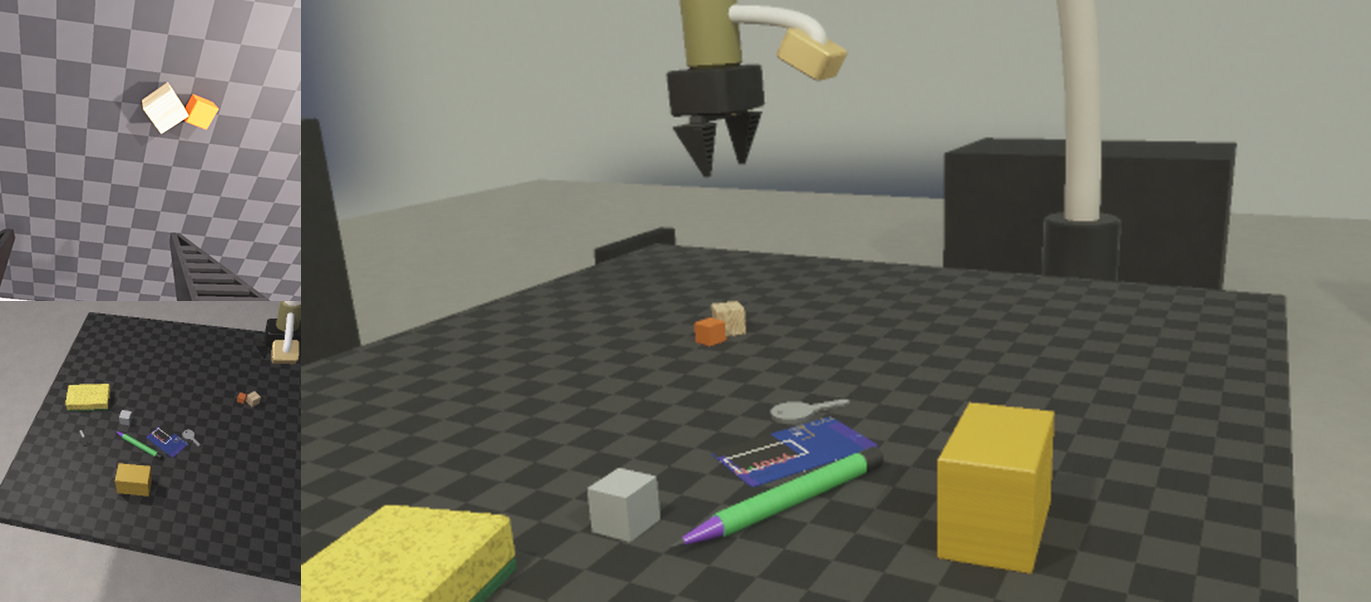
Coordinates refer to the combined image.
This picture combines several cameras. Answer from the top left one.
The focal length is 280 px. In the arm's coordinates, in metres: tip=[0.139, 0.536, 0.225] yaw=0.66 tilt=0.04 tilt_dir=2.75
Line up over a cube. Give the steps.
Cube: at (164, 107)
Going straight down, the gripper lands at: (110, 119)
Error right in the image ≈ 0.039 m
Error up in the image ≈ 0.018 m
Image right, in the arm's axes = (cos(yaw), sin(yaw)) = (cos(0.66), sin(0.66)) = (0.790, 0.613)
Image up, in the arm's axes = (-sin(yaw), cos(yaw)) = (-0.613, 0.790)
Move = error right * image right + error up * image up = 0.039 * (0.790, 0.613) + 0.018 * (-0.613, 0.790) = (0.020, 0.038) m
Goal = tip + move = (0.139, 0.536) + (0.020, 0.038) = (0.159, 0.574) m
Distance to move = sqrt(0.020^2 + 0.038^2) = 0.043 m
Lined up before the move (within 0.02 m)? 0.043 >= 0.02, so no
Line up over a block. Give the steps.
Block: at (200, 112)
Going straight down, the gripper lands at: (110, 119)
Error right in the image ≈ 0.067 m
Error up in the image ≈ 0.013 m
Image right, in the arm's axes = (cos(yaw), sin(yaw)) = (cos(0.66), sin(0.66)) = (0.790, 0.613)
Image up, in the arm's axes = (-sin(yaw), cos(yaw)) = (-0.613, 0.790)
Move = error right * image right + error up * image up = 0.067 * (0.790, 0.613) + 0.013 * (-0.613, 0.790) = (0.045, 0.051) m
Goal = tip + move = (0.139, 0.536) + (0.045, 0.051) = (0.184, 0.587) m
Distance to move = sqrt(0.045^2 + 0.051^2) = 0.068 m
Lined up before the move (within 0.02 m)? 0.068 >= 0.02, so no
